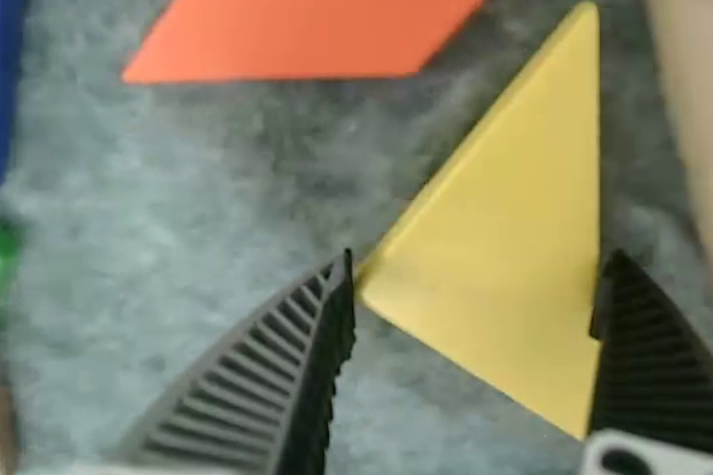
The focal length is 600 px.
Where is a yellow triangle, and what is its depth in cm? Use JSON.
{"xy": [481, 272], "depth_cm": 10.8}
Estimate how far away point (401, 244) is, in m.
0.105
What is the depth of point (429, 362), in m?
0.128
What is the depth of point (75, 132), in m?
0.107
